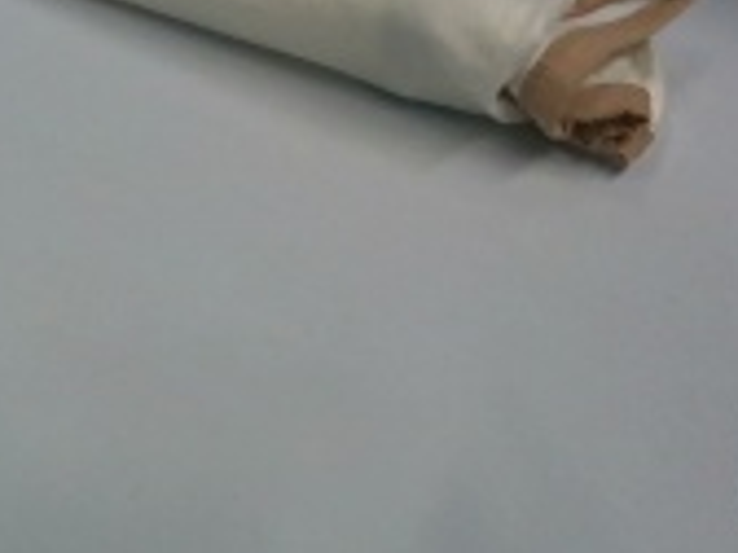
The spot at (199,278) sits 19 cm from the camera.
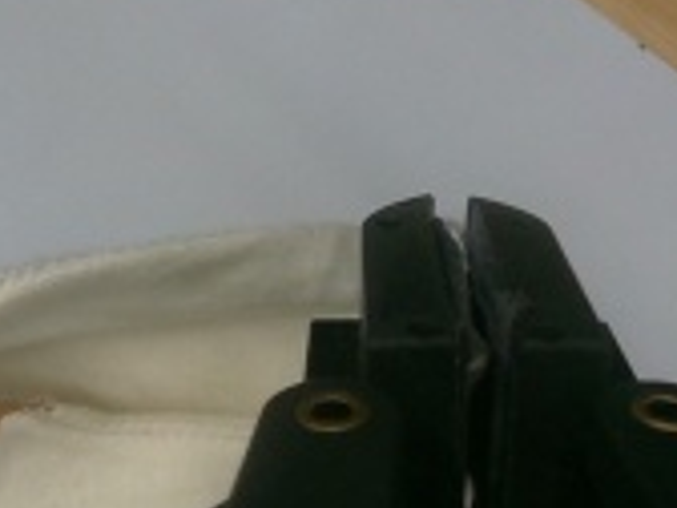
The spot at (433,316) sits 8 cm from the camera.
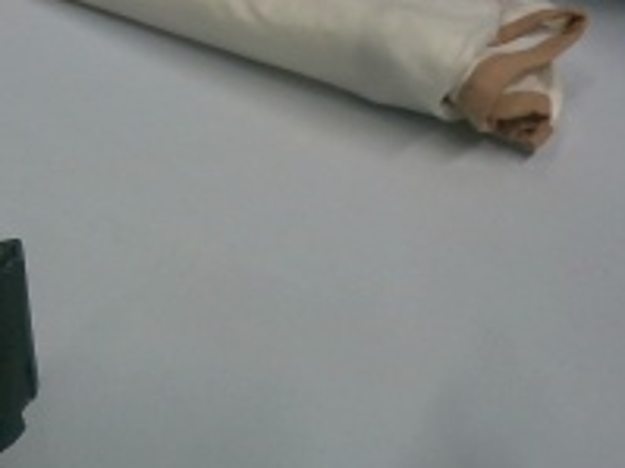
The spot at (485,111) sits 22 cm from the camera.
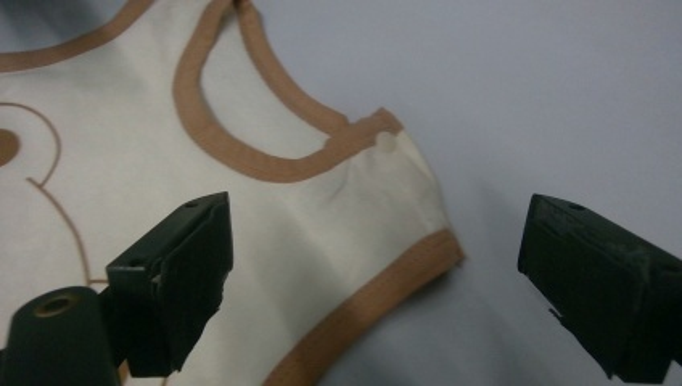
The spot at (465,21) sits 18 cm from the camera.
